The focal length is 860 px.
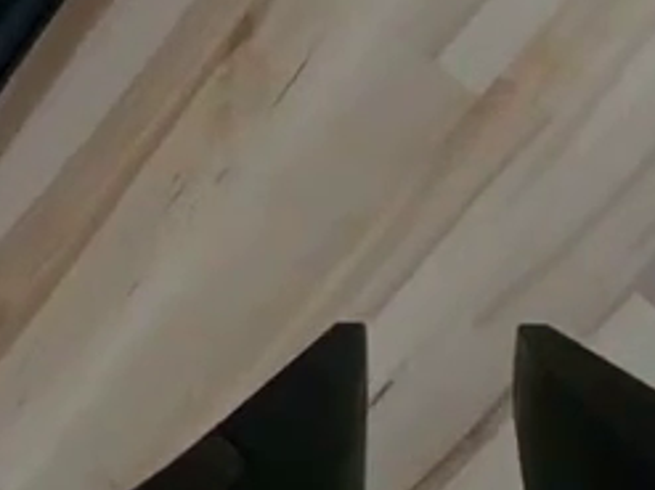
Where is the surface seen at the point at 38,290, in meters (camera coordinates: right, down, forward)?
(-0.124, 0.019, 0.377)

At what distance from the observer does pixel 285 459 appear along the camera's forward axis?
70 mm

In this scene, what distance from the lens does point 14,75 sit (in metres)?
0.361

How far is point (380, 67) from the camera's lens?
0.337 metres

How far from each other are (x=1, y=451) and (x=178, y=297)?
0.111 meters

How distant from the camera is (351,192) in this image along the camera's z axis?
348 mm

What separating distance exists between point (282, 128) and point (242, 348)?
0.094 metres

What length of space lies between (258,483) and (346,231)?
0.286 metres

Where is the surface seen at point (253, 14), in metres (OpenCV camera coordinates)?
(-0.029, -0.092, 0.342)

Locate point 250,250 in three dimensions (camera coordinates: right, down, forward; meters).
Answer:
(-0.031, 0.002, 0.359)

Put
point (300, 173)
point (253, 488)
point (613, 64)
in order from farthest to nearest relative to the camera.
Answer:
point (300, 173)
point (613, 64)
point (253, 488)

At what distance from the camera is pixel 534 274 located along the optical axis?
343 mm

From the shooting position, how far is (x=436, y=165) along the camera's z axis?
1.118 ft

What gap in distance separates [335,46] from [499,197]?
0.290 ft

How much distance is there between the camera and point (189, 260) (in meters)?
0.364

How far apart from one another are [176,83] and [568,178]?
0.162 meters

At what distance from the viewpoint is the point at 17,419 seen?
38.9cm

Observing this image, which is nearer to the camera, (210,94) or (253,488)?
(253,488)

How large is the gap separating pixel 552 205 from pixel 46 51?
215 millimetres

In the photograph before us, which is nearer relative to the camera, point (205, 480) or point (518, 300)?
point (205, 480)

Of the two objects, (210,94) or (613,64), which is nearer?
(613,64)

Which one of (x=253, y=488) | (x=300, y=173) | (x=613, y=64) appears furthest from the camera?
(x=300, y=173)

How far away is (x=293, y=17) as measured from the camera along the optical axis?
0.339 m
